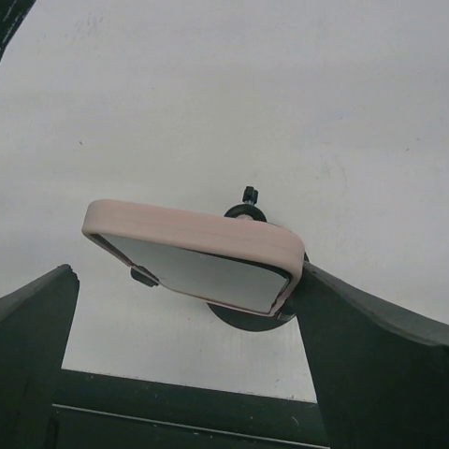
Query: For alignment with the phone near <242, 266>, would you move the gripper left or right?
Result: Right, I think.
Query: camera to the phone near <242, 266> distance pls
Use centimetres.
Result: Around 13.2 cm.
